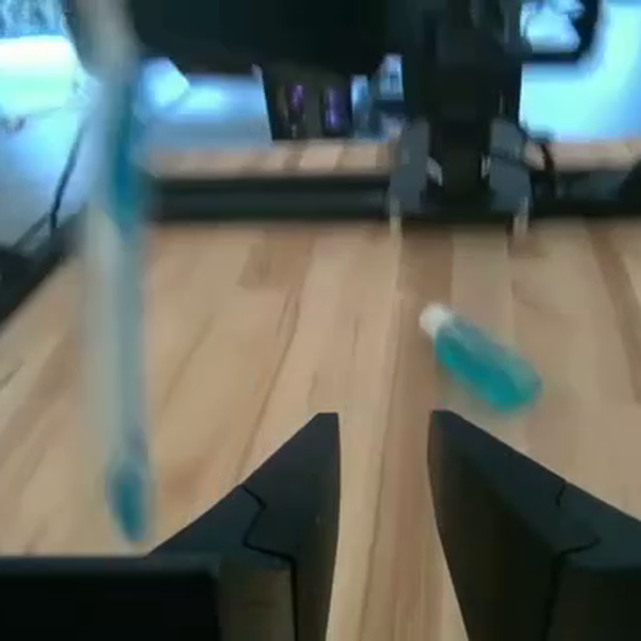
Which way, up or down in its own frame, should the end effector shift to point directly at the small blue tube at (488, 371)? down
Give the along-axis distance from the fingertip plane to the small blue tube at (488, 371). 21.8 centimeters
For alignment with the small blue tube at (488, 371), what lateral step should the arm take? right by 8.0 centimeters
